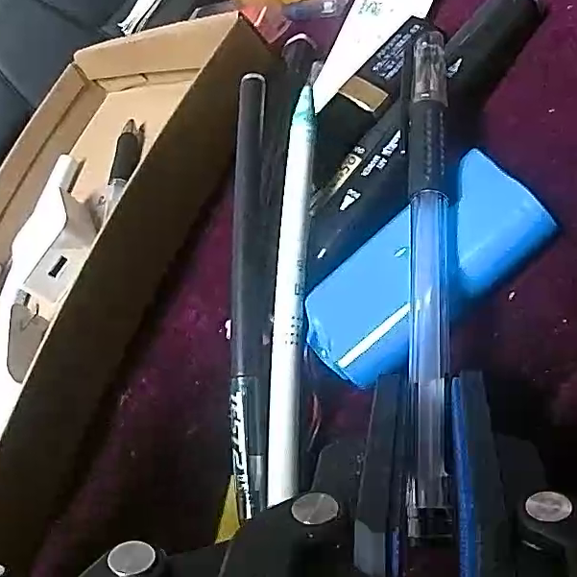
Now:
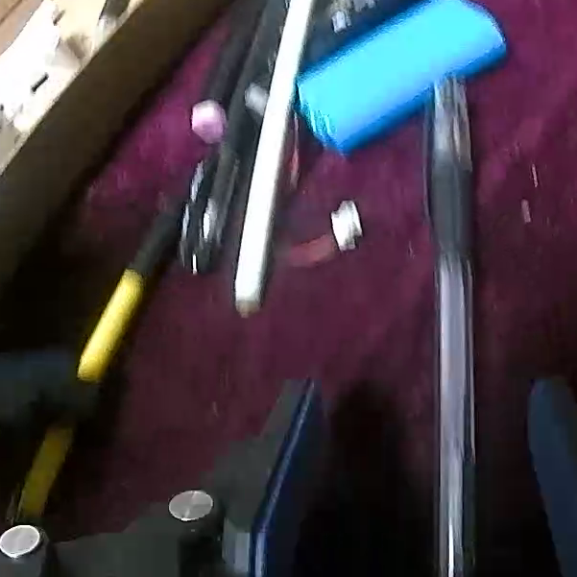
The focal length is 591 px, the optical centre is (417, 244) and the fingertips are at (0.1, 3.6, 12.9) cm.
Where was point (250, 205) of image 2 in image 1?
[269, 457]
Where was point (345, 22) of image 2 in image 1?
[354, 198]
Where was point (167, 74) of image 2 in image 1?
[196, 230]
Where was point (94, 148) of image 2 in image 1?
[129, 327]
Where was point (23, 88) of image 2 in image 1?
[43, 273]
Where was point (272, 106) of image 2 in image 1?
[278, 328]
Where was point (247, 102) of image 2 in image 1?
[260, 309]
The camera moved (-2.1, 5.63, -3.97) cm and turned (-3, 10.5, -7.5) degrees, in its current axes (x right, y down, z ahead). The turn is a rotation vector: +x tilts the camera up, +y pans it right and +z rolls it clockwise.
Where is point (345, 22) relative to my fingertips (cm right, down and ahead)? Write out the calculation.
Same point in image 1: (354, 198)
Lens distortion: too large to triangulate
Depth by eye: about 20.6 cm
Right of the camera: about -2.7 cm
Down from the camera: about -8.2 cm
Offset = (right, down, depth) - fingertips = (-2.7, -8.2, 20.6) - (0.1, 3.6, 12.9) = (-2.8, -11.8, 7.7) cm
Between the fingers? no
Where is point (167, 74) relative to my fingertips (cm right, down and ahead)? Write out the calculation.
Same point in image 1: (196, 230)
Lens distortion: too large to triangulate
Depth by eye: about 25.3 cm
Right of the camera: about -11.8 cm
Down from the camera: about -8.0 cm
Offset = (right, down, depth) - fingertips = (-11.8, -8.0, 25.3) - (0.1, 3.6, 12.9) = (-11.9, -11.6, 12.4) cm
Between the fingers? no
